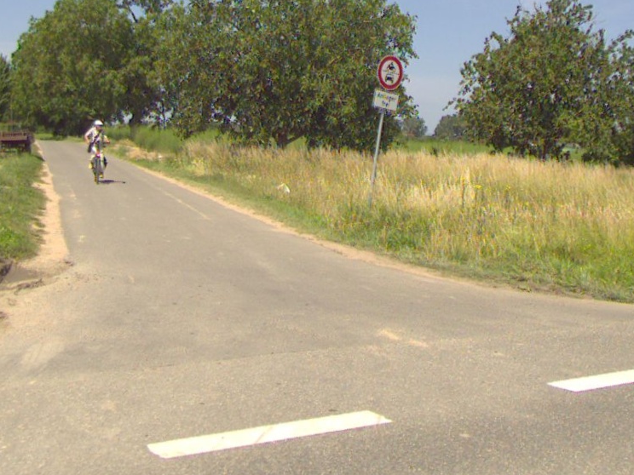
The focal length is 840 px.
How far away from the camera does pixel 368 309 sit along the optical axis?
851 cm

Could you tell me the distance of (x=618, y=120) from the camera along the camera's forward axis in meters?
39.1

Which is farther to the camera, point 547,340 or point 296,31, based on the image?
point 296,31

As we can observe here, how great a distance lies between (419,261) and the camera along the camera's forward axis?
472 inches

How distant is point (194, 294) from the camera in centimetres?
874

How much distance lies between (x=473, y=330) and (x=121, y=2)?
62194mm

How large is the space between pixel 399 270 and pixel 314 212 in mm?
6716

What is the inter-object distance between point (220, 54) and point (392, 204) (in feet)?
55.4

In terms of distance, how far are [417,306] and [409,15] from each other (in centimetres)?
2332

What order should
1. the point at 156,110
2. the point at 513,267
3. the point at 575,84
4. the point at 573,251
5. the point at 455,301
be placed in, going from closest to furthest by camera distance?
the point at 455,301 → the point at 513,267 → the point at 573,251 → the point at 575,84 → the point at 156,110

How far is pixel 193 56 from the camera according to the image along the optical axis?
2967cm

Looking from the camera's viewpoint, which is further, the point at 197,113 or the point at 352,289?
the point at 197,113

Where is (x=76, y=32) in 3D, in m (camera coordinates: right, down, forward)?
(-18.13, -14.79, 60.97)

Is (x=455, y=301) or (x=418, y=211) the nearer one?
(x=455, y=301)

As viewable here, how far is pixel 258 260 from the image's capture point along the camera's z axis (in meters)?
11.3

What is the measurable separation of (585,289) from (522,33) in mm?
27855

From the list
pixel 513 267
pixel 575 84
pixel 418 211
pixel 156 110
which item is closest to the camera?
pixel 513 267

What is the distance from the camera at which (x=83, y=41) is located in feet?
213

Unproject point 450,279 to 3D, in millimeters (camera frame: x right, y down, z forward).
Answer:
(1654, 494, 10831)

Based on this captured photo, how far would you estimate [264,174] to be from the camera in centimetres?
2363

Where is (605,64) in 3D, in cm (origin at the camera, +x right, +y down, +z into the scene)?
(1245, -726, 3701)

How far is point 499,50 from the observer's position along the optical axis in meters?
35.7

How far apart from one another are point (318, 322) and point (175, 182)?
17325mm
